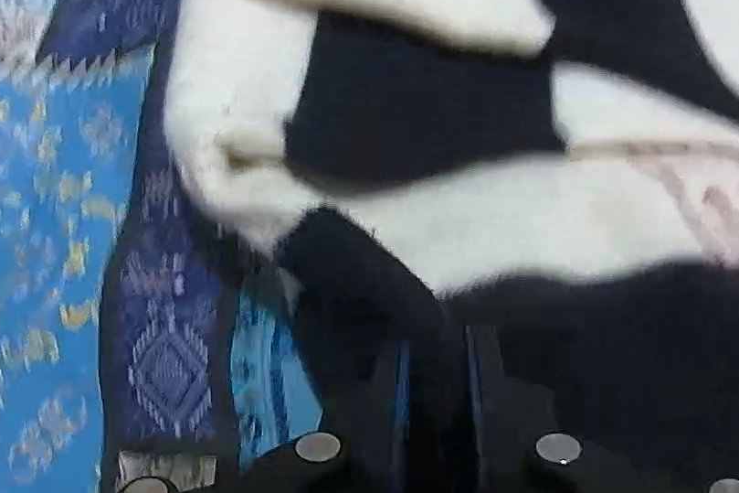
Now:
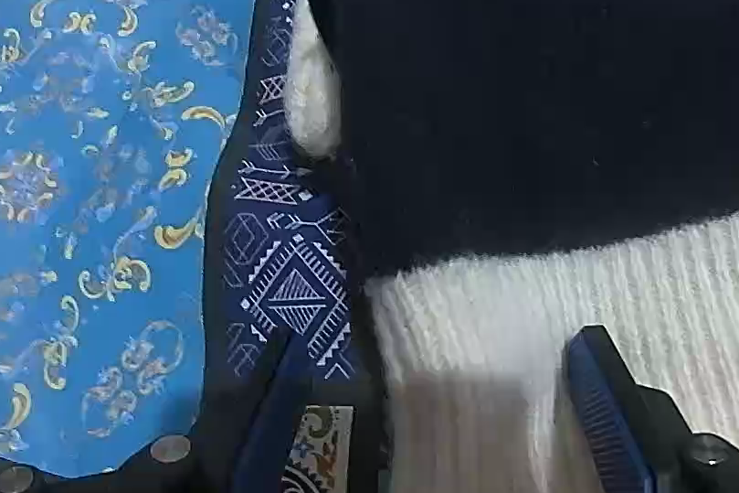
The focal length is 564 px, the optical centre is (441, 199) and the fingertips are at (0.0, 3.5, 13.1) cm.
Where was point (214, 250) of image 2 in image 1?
[107, 329]
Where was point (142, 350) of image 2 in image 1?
[55, 411]
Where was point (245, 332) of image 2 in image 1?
[132, 401]
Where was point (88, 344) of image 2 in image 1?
[11, 405]
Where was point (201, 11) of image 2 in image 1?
[98, 106]
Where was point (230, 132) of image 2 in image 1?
[120, 225]
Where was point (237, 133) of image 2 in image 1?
[126, 226]
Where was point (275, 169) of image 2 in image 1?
[155, 259]
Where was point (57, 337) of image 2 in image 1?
out of view
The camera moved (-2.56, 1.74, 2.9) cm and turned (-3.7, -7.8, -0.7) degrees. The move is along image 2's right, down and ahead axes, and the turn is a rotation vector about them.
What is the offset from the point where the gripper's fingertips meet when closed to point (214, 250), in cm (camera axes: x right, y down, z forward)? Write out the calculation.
Match in image 1: (107, 329)
Lens distortion: too large to triangulate
Depth by eye ≈ 14.8 cm
Right of the camera ≈ -6.4 cm
Down from the camera ≈ 1.4 cm
From the fingertips = (right, down, depth) - fingertips = (-6.4, 1.4, 14.8) - (0.0, 3.5, 13.1) = (-6.4, -2.1, 1.7) cm
Would closing now pinch that exact spot? no
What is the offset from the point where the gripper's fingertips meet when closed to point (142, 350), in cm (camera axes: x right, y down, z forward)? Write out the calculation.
Match in image 1: (55, 411)
Lens distortion: too large to triangulate
Depth by eye ≈ 14.4 cm
Right of the camera ≈ -8.7 cm
Down from the camera ≈ 4.4 cm
From the fingertips = (right, down, depth) - fingertips = (-8.7, 4.4, 14.4) - (0.0, 3.5, 13.1) = (-8.7, 0.9, 1.3) cm
Would closing now pinch that exact spot? no
